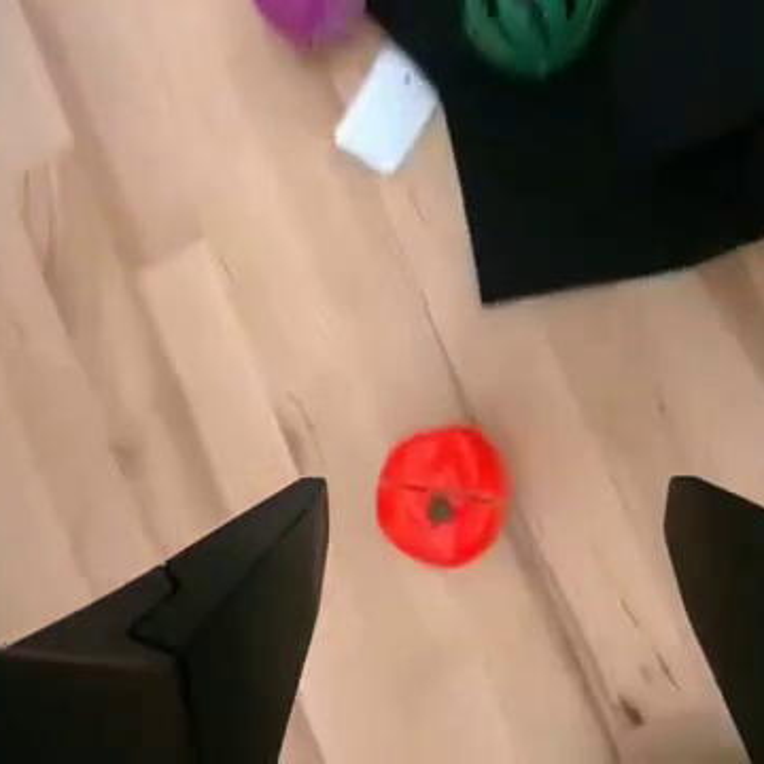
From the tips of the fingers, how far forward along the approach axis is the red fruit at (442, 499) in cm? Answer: 15.2 centimeters.
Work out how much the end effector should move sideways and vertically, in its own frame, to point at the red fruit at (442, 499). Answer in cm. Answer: Left: 1.1 centimeters / down: 8.6 centimeters.
